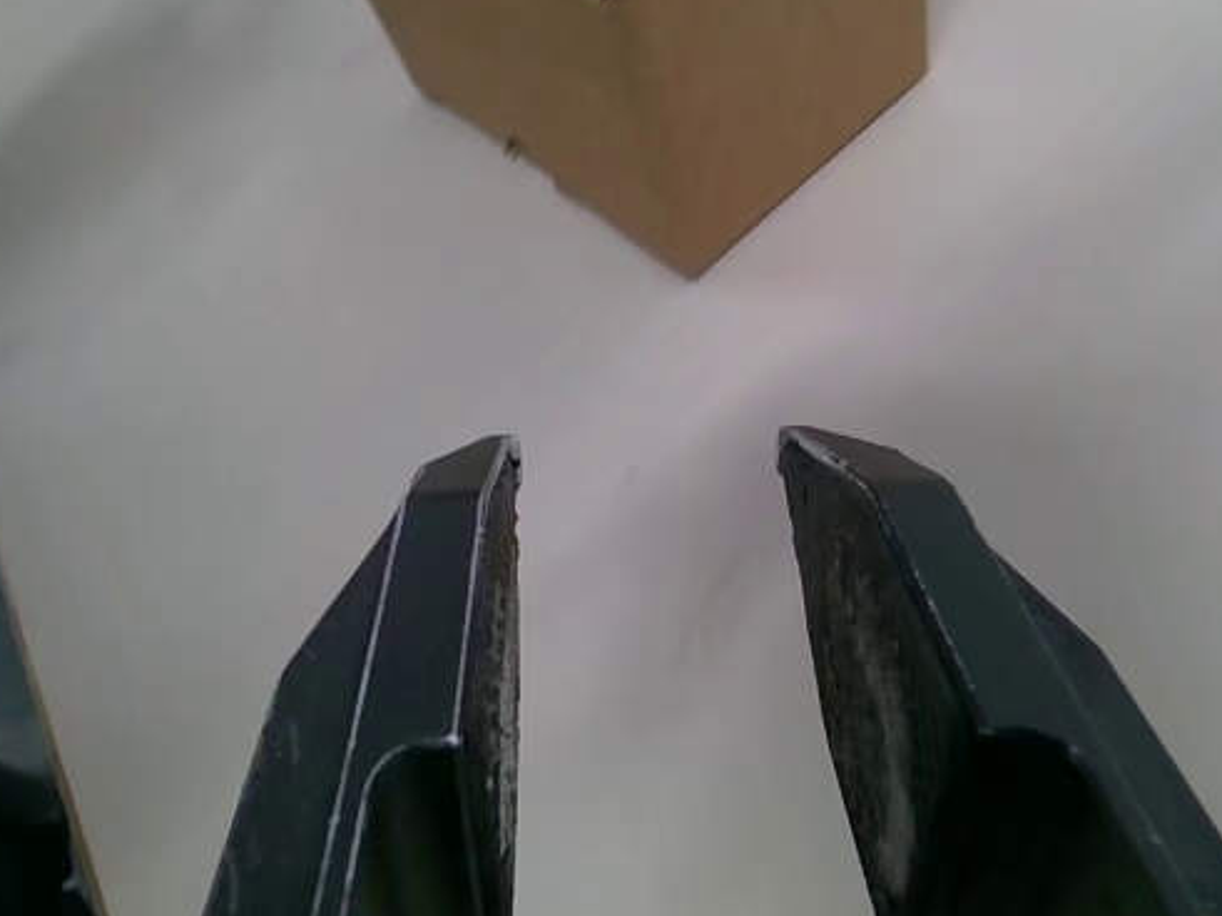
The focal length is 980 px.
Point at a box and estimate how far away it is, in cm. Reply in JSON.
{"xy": [670, 13], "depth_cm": 14.5}
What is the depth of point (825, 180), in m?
0.192
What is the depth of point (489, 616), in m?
0.068
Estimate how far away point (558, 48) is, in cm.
16.2
